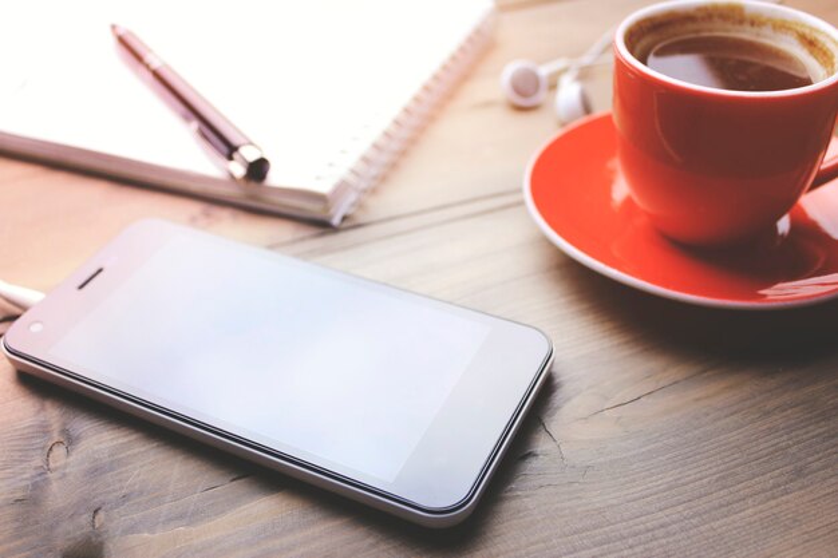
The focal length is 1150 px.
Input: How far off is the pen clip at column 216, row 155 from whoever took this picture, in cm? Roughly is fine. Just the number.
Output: 47
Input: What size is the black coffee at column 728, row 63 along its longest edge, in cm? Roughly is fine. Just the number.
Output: 6
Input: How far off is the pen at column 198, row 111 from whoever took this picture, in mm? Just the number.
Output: 483
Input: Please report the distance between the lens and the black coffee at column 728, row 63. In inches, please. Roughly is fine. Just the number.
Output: 16
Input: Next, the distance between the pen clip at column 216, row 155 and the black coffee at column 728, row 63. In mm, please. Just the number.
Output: 206
